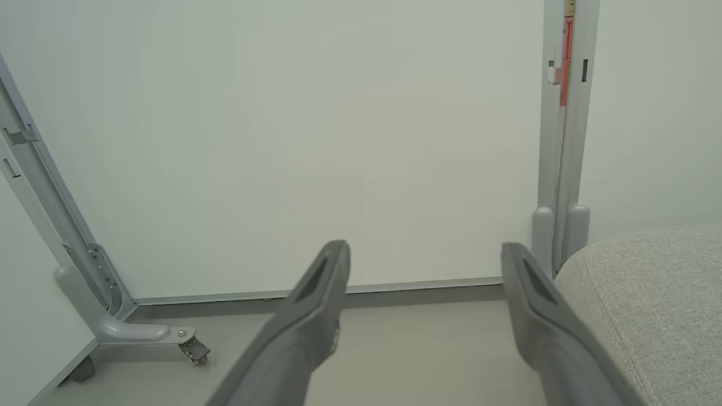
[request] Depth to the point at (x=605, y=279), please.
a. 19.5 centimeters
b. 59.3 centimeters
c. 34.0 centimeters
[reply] c.
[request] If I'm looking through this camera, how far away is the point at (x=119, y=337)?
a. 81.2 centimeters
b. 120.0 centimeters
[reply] a.
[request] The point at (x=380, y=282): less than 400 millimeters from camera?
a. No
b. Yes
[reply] a.
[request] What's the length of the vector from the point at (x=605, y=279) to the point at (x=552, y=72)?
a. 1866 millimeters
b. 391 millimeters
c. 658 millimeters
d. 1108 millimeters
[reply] b.
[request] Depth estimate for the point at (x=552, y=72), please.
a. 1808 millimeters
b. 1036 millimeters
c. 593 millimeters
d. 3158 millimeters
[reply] c.
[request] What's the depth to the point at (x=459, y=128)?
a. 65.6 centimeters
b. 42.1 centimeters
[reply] a.
